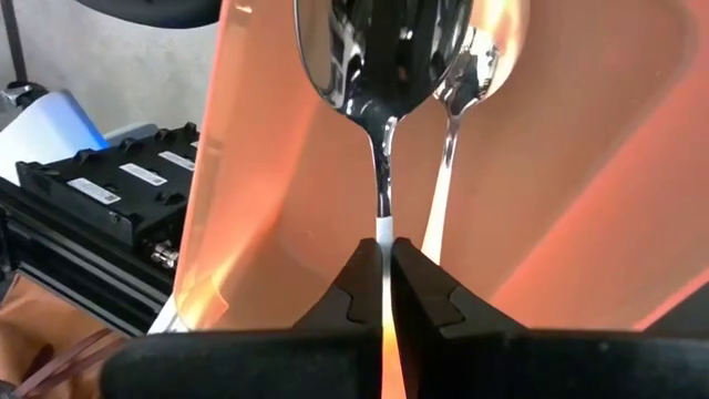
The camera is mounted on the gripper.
Q: From this vantage point, how far off is the spot at pixel column 121, row 303? (in inches)
A: 11.1 in
Q: From this vantage point, how far off is the spot at pixel column 519, row 89? (in inches)
A: 5.0 in
Q: From this vantage point, how far off is the spot at pixel column 239, row 173? (in inches)
A: 5.6 in
Q: From this vantage point, how far off is the spot at pixel column 172, row 253? (in inches)
A: 11.1 in
